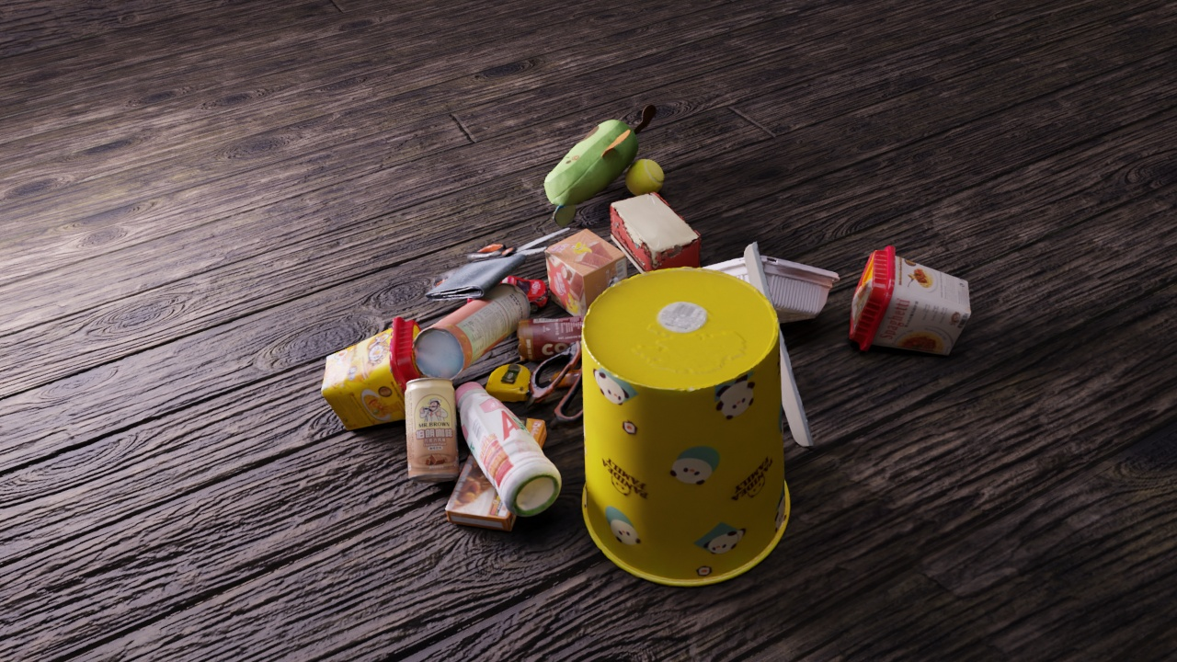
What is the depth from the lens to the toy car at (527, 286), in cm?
123.5
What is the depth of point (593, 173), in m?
1.37
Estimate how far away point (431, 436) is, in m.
0.95
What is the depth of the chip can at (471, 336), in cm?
109.6
